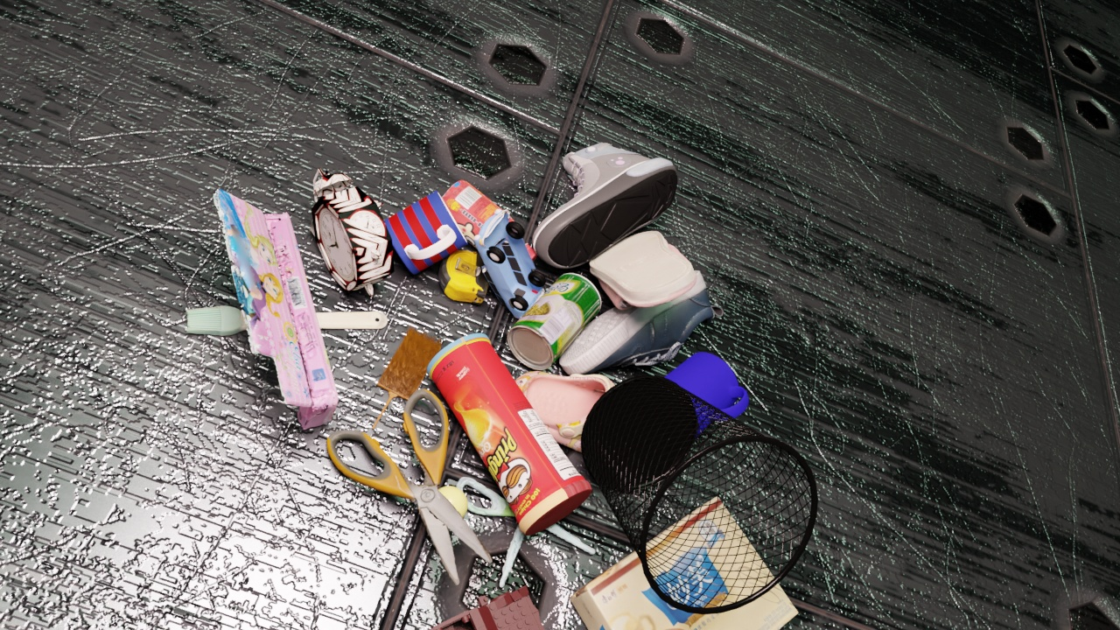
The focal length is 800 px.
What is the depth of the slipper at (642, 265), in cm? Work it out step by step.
Opposite edges: (614, 306), (685, 256)
Physical span across the view ≈ 10.8 cm
Span in the image = √((685 − 614)² + (306 − 256)²) = 87 px
Depth = focal length × physical span / span in the image = 800 × 10.8 / 87 = 99.3 cm
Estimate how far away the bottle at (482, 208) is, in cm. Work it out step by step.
Opposite edges: (442, 195), (535, 257)
Physical span across the view ≈ 14.4 cm
Span in the image = √((535 − 442)² + (257 − 195)²) = 112 px
Depth = focal length × physical span / span in the image = 800 × 14.4 / 112 = 102.9 cm
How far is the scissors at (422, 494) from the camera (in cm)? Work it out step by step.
Opposite edges: (408, 399), (490, 560)
Physical span across the view ≈ 18.6 cm
Span in the image = √((490 − 408)² + (560 − 399)²) = 181 px
Depth = focal length × physical span / span in the image = 800 × 18.6 / 181 = 82.2 cm
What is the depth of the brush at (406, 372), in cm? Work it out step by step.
Opposite edges: (428, 335), (373, 428)
Physical span across the view ≈ 12.3 cm
Span in the image = √((428 − 373)² + (428 − 335)²) = 108 px
Depth = focal length × physical span / span in the image = 800 × 12.3 / 108 = 91.1 cm
